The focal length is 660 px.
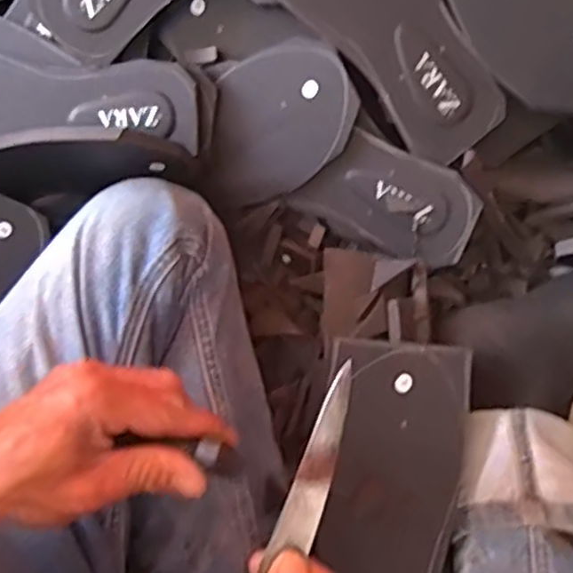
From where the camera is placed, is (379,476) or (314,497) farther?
(379,476)

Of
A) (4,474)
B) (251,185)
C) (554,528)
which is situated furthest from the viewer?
(251,185)

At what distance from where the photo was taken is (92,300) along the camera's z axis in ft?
1.412

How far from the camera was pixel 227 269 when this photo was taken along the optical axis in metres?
0.487

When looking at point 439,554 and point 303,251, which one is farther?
point 303,251

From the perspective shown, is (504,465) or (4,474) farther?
(504,465)

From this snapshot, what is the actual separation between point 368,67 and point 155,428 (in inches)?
11.59

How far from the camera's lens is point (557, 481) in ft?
1.505

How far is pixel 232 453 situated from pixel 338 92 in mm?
264

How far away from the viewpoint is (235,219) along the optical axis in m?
0.527

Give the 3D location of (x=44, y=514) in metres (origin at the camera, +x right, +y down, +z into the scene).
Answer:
(-0.111, 0.103, 0.321)

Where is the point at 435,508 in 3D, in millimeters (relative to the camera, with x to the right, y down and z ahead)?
(100, 147, 467)

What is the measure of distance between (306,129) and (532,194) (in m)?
0.186

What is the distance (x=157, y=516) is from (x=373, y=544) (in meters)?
0.145

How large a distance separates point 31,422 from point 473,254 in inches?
14.38

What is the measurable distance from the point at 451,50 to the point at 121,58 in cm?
24.4

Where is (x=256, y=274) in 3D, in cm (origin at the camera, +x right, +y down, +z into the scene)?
(-2.4, -1.1, 53.8)

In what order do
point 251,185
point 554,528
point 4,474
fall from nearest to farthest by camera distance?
point 4,474 → point 554,528 → point 251,185

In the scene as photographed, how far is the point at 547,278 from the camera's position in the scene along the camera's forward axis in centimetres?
55.1

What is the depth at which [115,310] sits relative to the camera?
43.1 cm

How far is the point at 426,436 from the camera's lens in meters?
0.472

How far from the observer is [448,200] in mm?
492

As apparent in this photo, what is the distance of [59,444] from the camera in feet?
1.034
